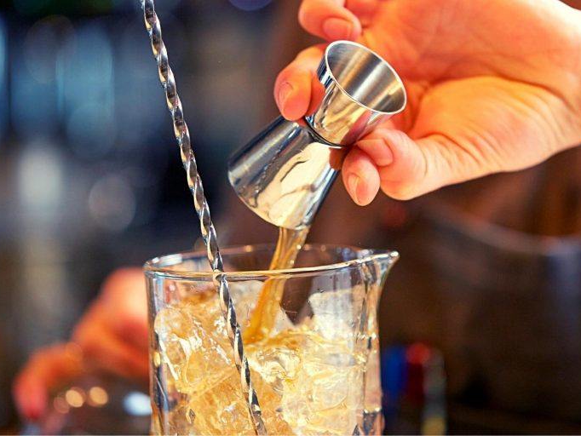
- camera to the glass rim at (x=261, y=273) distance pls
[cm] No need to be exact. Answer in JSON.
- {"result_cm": 44}
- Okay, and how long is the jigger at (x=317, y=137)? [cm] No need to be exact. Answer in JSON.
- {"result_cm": 7}
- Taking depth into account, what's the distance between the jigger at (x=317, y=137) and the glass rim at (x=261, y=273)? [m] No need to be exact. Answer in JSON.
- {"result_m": 0.06}
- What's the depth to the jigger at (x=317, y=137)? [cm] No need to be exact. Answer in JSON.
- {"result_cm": 47}
